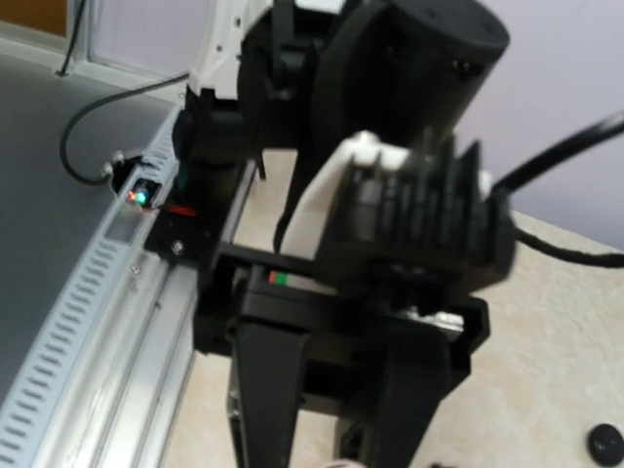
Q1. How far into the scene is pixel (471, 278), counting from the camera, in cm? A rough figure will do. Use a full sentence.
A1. In camera coordinates, pixel (471, 278) has a depth of 9 cm.

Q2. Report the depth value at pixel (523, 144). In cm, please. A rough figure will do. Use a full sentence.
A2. Relative to the camera, pixel (523, 144) sits at a depth of 69 cm.

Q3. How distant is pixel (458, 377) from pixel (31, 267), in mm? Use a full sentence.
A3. A straight line from pixel (31, 267) to pixel (458, 377) would be 399 mm long.

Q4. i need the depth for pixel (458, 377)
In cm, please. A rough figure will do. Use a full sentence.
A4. Measured from the camera, pixel (458, 377) is 17 cm away.

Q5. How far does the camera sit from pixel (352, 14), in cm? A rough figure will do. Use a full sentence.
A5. The distance between the lens and pixel (352, 14) is 16 cm.

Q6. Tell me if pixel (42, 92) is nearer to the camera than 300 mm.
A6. No

